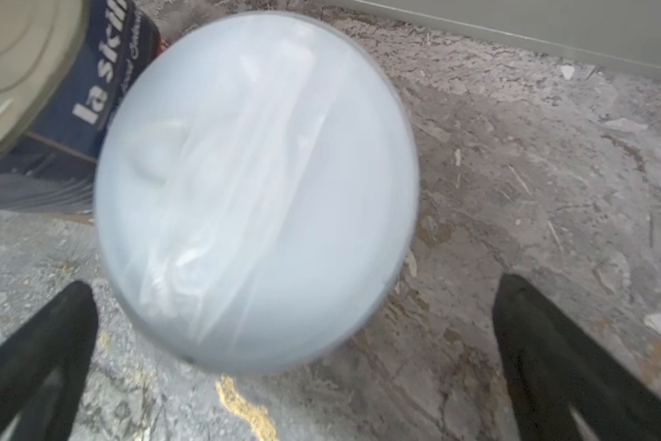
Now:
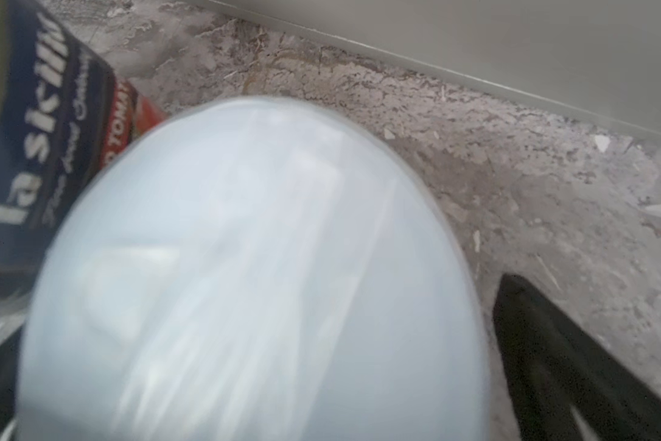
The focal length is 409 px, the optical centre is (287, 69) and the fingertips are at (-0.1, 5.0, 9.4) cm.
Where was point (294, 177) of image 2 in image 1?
[280, 59]
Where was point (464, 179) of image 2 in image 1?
[446, 108]
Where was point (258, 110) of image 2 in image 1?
[258, 16]
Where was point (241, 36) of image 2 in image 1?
[253, 2]
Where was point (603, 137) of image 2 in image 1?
[569, 67]
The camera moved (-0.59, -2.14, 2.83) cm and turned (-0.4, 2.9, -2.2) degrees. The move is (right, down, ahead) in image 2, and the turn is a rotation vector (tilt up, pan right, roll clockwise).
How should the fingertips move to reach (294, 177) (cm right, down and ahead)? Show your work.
Match in image 1: (280, 59)
Lens distortion: small
Without the rotation = (280, 59) rotated by (0.4, -2.9, 2.2) degrees = (260, 55)
Disparity in y = 55 - 177 = -122 px
Pixels from centre = 55 - 69 = -14 px
Depth = (focal length × move down - pixels from centre × move ahead) / disparity = (409 × (-2.14) - (-14) × 2.83) / (-122) = (-875.26 - (-39.62)) / (-122) = -835.64 / (-122) = 6.8 cm
Right of the camera = (x - centre x) × depth / focal length = (294 - 287) × 6.8 / 409 = 0.1 cm
Down from the camera = (y - centre y) × depth / focal length = (177 - 69) × 6.8 / 409 = 1.8 cm
From the fingertips = (right, down, depth) - fingertips = (0.1, 1.8, 6.8) - (-0.1, 5.0, 9.4) = (0.2, -3.2, -2.6) cm
Between the fingers? no
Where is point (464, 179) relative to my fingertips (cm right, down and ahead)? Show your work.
Match in image 1: (446, 108)
Lens distortion: small
Without the rotation = (446, 108) rotated by (0.4, -2.9, 2.2) degrees = (421, 110)
Disparity in y = 110 - 179 = -69 px
Pixels from centre = 110 - 69 = 41 px
Depth = (focal length × move down - pixels from centre × move ahead) / disparity = (409 × (-2.14) - 41 × 2.83) / (-69) = (-875.26 - 116.03) / (-69) = -991.29 / (-69) = 14.4 cm
Right of the camera ≈ 6.3 cm
Down from the camera ≈ 3.7 cm
From the fingertips = (right, down, depth) - fingertips = (6.3, 3.7, 14.4) - (-0.1, 5.0, 9.4) = (6.4, -1.3, 5.0) cm
Between the fingers? no
